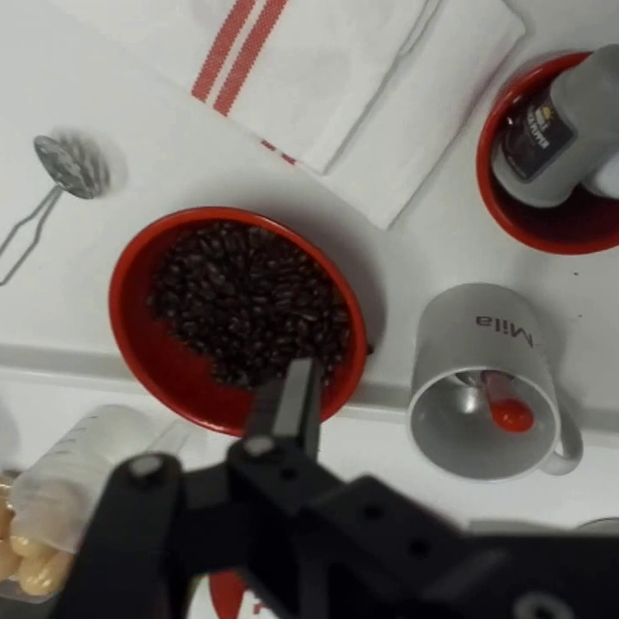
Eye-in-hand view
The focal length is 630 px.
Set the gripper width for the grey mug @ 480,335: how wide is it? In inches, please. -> roughly 3 in
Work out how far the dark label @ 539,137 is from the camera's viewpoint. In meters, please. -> roughly 0.27 m
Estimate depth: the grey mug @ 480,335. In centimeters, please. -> roughly 35 cm
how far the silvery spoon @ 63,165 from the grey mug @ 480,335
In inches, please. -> roughly 11 in
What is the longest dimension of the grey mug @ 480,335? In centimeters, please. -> roughly 12 cm
